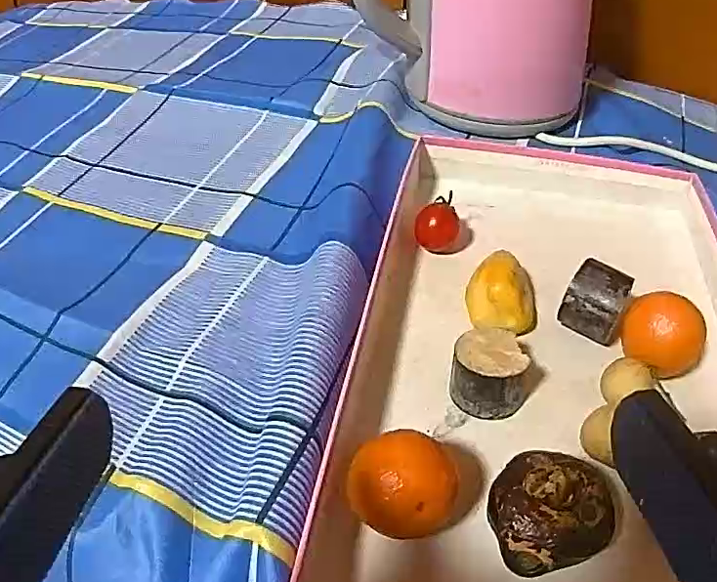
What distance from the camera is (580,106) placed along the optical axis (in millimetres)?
453

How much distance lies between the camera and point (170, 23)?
62.3 centimetres

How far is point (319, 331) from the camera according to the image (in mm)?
255

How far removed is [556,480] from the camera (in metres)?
0.194

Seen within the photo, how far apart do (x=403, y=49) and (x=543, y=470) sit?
0.314 meters

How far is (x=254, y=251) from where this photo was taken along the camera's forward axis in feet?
1.097

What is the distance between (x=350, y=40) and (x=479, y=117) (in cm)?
20.9

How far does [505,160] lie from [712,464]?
306mm

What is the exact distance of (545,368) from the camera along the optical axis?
0.268m

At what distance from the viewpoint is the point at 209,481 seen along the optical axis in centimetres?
22.5

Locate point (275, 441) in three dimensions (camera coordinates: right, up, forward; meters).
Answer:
(-0.030, -0.056, 0.215)

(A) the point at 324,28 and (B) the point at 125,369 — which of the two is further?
(A) the point at 324,28

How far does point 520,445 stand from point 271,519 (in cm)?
10.7

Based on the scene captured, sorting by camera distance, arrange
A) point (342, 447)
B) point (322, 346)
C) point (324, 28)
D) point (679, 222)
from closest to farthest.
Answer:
1. point (342, 447)
2. point (322, 346)
3. point (679, 222)
4. point (324, 28)

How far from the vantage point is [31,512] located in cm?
7.6

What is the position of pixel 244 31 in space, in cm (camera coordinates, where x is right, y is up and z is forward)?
(-12.3, 27.4, 59.1)

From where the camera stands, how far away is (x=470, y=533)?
211mm

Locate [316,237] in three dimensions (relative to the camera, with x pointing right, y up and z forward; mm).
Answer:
(-22, 28, 318)

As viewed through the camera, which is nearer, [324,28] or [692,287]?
[692,287]

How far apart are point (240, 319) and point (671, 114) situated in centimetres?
40.3

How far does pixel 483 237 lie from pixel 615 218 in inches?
3.58

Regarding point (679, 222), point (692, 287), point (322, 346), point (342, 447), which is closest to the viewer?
point (342, 447)

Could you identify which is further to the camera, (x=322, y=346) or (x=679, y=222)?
(x=679, y=222)
